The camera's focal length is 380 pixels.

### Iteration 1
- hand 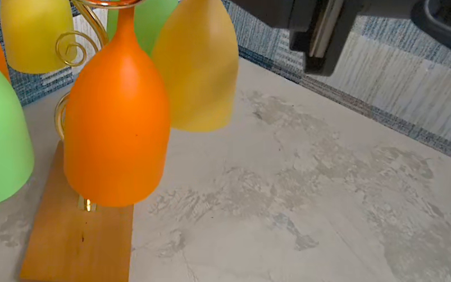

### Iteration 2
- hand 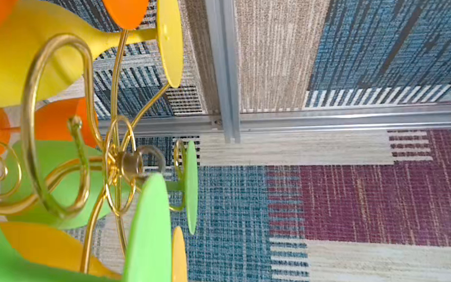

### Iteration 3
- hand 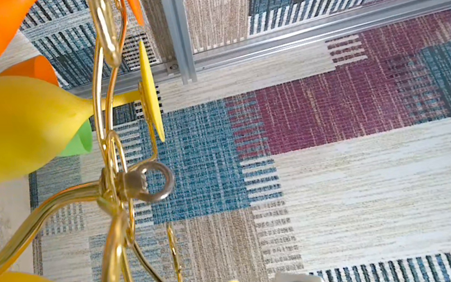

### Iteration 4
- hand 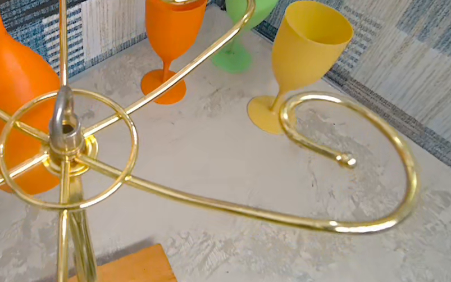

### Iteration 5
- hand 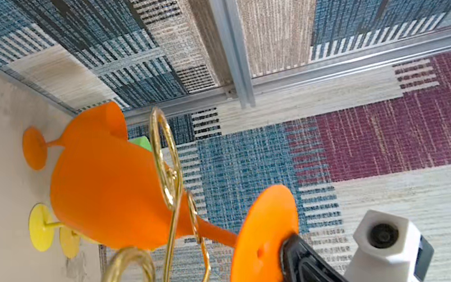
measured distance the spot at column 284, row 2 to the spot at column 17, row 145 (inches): 19
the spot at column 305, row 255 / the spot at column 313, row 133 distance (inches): 24
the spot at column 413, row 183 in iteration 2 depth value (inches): 31
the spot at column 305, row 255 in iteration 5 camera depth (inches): 11
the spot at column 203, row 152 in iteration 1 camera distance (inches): 24
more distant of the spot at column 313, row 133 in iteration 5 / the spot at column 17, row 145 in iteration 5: spot at column 313, row 133 in iteration 5
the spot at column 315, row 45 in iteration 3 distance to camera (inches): 33
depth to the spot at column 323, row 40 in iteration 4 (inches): 22
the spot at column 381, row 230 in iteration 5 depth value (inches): 13
